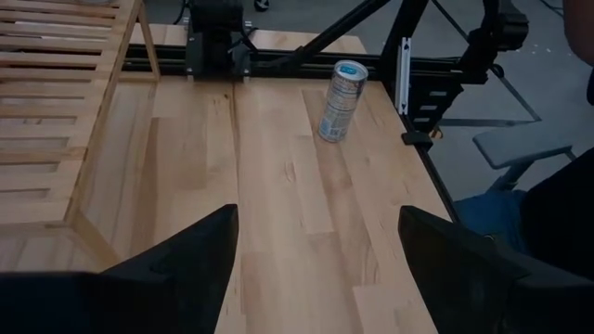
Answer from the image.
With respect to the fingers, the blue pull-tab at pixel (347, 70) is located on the right.
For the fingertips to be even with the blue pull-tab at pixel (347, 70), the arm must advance 15.1 in.
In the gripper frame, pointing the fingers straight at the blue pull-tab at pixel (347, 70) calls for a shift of 2.4 in to the right and 1.7 in up.
